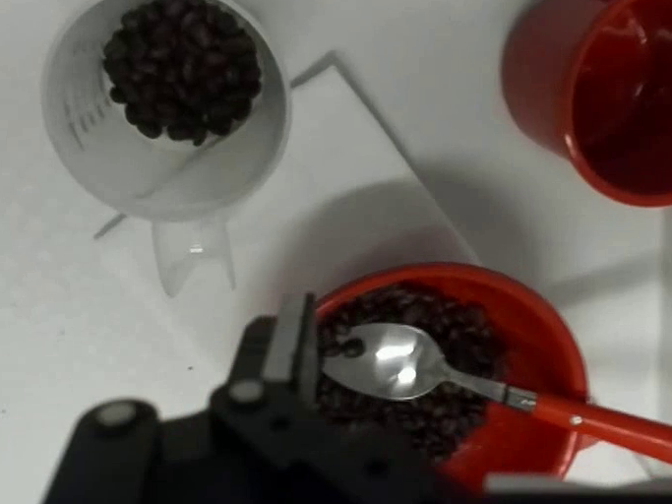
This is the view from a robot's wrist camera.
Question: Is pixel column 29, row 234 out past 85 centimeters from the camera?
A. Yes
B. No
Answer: B.

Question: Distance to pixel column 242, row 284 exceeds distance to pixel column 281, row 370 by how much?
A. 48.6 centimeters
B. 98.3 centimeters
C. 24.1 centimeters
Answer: C.

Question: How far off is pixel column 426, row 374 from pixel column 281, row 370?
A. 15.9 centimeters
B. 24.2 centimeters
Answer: B.

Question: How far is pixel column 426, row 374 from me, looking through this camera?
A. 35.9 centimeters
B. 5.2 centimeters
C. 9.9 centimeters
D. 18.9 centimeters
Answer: A.

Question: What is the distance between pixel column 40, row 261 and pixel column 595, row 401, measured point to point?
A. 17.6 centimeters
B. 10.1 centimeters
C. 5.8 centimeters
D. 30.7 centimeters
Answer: D.

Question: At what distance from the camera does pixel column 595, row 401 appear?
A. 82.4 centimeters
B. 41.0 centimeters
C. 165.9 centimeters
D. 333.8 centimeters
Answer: B.

